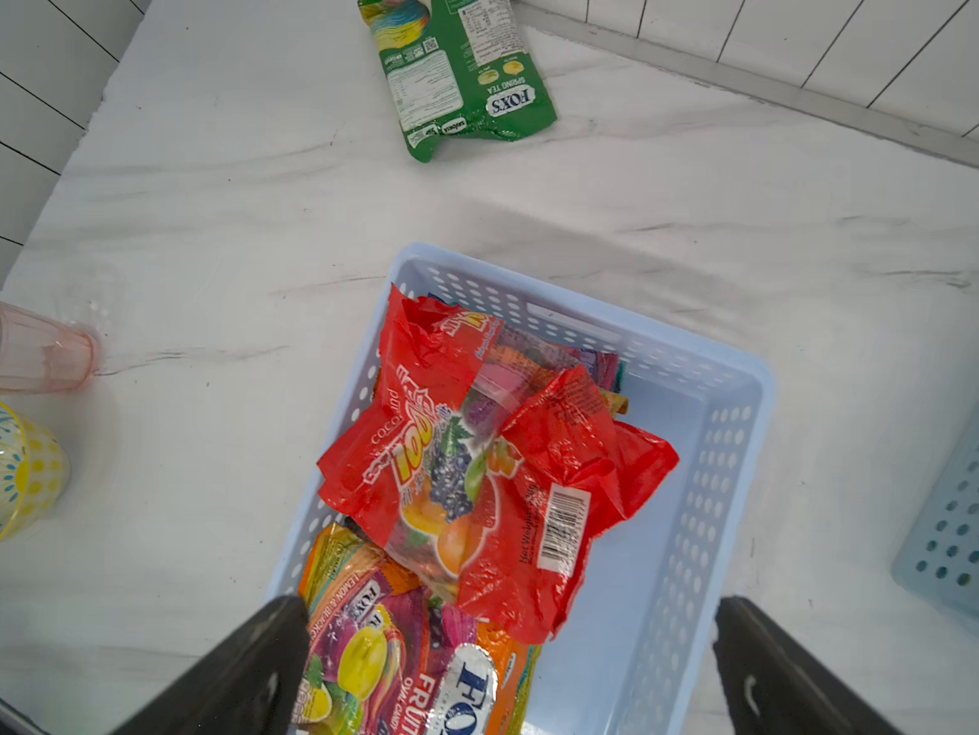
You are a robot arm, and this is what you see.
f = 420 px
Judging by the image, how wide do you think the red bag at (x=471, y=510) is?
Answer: approx. 6.0 in
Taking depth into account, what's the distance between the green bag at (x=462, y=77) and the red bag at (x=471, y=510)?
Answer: approx. 13.7 in
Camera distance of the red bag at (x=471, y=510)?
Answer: approx. 8.8 in
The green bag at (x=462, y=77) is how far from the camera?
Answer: approx. 14.7 in
